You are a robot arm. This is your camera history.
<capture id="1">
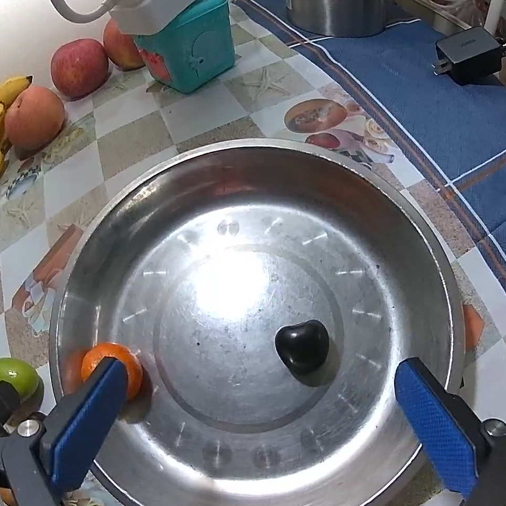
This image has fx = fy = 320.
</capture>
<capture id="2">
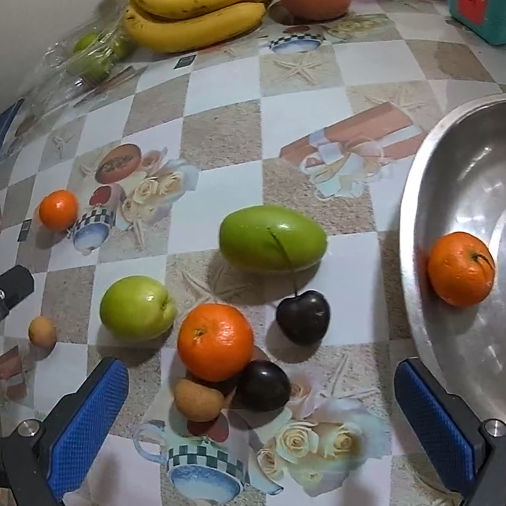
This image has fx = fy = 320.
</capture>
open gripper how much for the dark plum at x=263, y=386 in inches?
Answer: 1.0 in
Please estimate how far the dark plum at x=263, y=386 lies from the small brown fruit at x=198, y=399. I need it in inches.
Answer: 1.3 in
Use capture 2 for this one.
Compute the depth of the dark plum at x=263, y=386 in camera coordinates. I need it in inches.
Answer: 5.7 in
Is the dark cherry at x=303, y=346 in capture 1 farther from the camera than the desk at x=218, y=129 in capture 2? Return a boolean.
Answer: False
